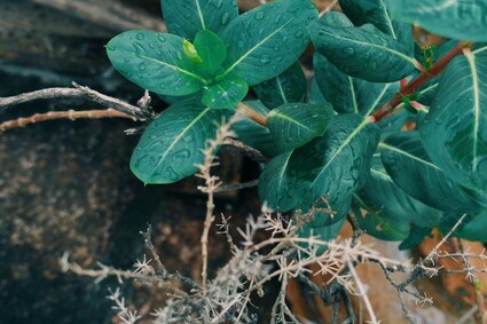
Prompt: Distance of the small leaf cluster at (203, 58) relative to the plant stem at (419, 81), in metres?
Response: About 0.101 metres.

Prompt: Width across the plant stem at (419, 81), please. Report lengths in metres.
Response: About 0.005 metres.

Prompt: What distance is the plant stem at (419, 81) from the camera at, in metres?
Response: About 0.434 metres.

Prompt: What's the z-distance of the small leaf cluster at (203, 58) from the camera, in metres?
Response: About 0.441 metres.

